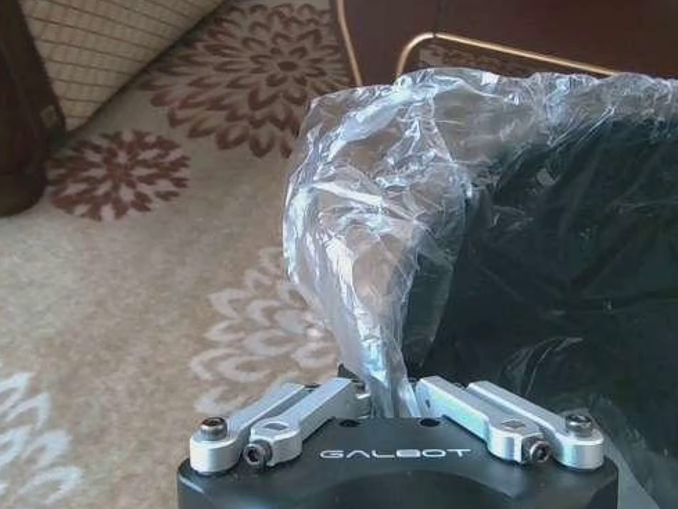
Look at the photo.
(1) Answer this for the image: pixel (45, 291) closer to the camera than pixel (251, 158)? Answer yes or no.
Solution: Yes.
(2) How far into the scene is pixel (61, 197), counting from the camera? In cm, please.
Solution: About 82.4 centimetres.
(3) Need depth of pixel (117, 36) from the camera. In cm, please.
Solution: About 88.7 centimetres.
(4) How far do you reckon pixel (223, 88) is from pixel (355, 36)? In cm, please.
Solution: About 50.7 centimetres.
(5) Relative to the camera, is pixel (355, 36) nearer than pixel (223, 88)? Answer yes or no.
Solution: Yes.
